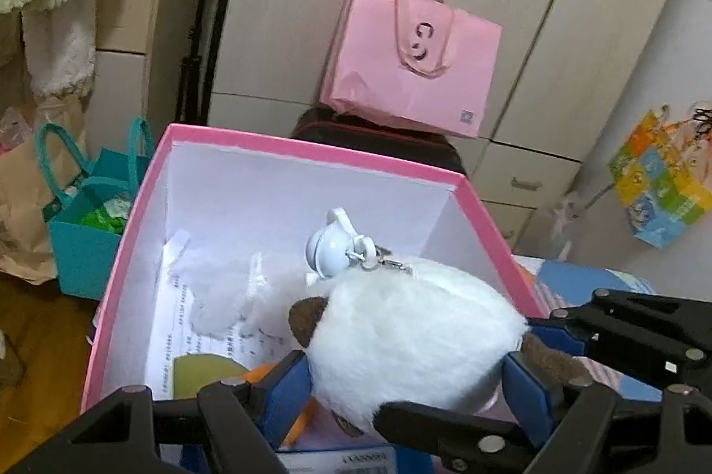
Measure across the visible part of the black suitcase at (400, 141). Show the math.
Physical size: about 34.1 cm
Opposite edges: (298, 120), (458, 154)
Apparent size = sqrt((458 - 298)^2 + (154 - 120)^2) = 164 px
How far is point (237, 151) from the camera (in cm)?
26.6
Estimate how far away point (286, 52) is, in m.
0.854
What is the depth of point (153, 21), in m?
0.812
